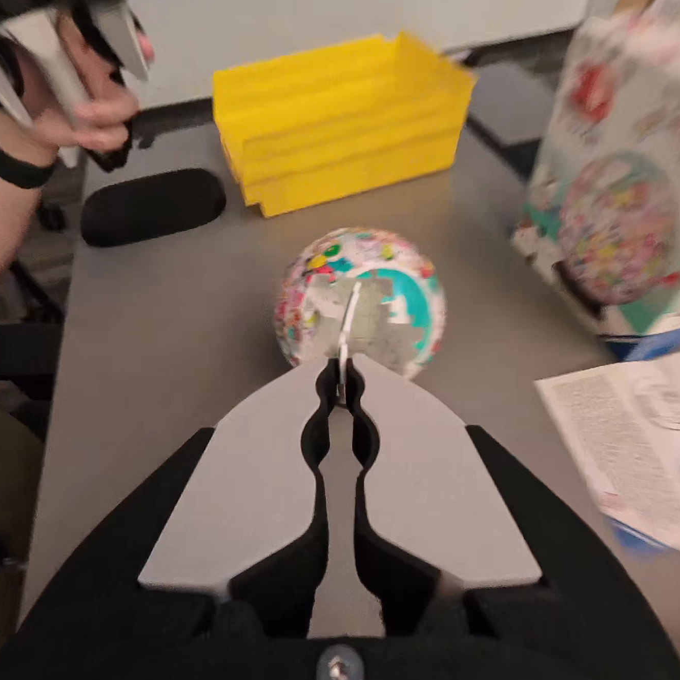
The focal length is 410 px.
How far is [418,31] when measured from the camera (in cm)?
278.0

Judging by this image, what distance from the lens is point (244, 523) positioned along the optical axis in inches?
2.76

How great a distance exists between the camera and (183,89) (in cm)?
264.9

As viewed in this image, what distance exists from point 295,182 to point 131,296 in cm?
23.4

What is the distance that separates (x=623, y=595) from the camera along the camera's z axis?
0.188 ft

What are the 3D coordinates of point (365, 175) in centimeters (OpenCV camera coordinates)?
(3.2, -20.2, 55.2)

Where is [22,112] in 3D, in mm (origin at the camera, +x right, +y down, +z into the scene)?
(-194, -135, 273)

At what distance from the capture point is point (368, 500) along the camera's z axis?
0.07 m

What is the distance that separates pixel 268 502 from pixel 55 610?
0.04 m

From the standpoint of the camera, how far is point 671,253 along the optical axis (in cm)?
29.8

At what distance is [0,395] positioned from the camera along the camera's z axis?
49.26 inches

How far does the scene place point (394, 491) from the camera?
0.251 ft

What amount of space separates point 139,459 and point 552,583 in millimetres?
346

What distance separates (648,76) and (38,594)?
54.4cm

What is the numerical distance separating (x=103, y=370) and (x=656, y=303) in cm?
48.3

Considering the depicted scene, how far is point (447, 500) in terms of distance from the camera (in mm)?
74

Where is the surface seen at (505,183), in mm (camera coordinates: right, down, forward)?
(215, -196, 562)
